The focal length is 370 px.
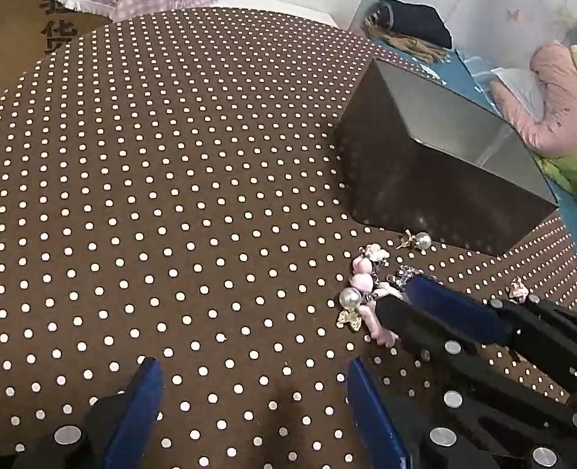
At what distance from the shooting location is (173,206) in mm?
187

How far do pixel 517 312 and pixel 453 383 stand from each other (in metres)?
0.064

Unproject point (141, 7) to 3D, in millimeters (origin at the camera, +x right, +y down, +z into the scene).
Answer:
(-300, -499, 641)

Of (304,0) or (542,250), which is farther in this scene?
(304,0)

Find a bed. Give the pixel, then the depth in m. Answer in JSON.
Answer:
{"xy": [555, 109], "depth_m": 1.119}

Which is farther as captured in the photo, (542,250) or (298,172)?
(542,250)

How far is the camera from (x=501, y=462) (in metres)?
0.067

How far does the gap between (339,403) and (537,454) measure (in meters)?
0.104

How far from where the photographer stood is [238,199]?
0.671ft

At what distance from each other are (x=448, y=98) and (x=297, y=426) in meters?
0.247

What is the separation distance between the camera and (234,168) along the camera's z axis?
217mm

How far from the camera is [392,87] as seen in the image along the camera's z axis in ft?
0.806

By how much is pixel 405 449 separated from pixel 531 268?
0.916 feet

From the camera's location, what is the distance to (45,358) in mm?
121

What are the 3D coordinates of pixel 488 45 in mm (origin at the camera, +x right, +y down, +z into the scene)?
(1048, -1003, 1540)

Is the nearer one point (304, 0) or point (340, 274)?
point (340, 274)

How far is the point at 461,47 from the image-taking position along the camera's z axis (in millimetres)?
1575

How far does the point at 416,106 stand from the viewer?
25.9 cm
